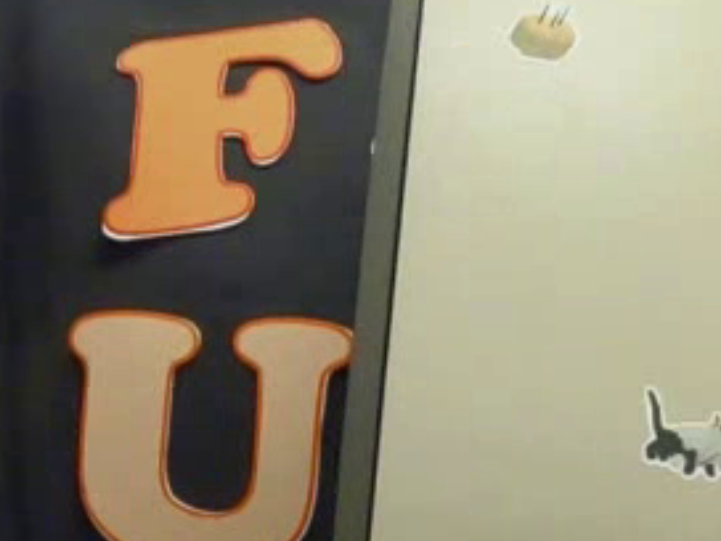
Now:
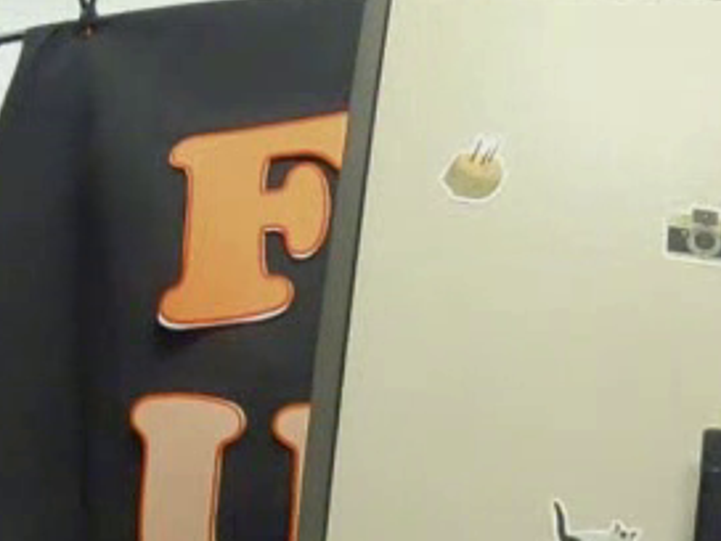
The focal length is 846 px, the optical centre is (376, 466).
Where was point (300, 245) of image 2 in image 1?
[263, 150]
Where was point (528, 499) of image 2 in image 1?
[616, 389]
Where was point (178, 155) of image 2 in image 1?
[127, 59]
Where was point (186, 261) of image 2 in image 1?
[134, 168]
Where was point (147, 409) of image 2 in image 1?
[88, 329]
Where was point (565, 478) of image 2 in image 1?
[654, 366]
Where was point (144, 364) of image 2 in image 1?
[84, 281]
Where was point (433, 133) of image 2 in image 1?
out of view
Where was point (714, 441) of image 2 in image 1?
out of view
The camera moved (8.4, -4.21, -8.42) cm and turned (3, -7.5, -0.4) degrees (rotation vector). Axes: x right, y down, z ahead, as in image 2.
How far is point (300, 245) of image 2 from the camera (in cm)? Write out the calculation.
In image 1: (263, 150)
Lens distortion: too large to triangulate
Estimated depth ~ 98.3 cm
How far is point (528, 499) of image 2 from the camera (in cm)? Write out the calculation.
In image 1: (616, 389)
Lens distortion: too large to triangulate
Estimated depth ~ 46.4 cm
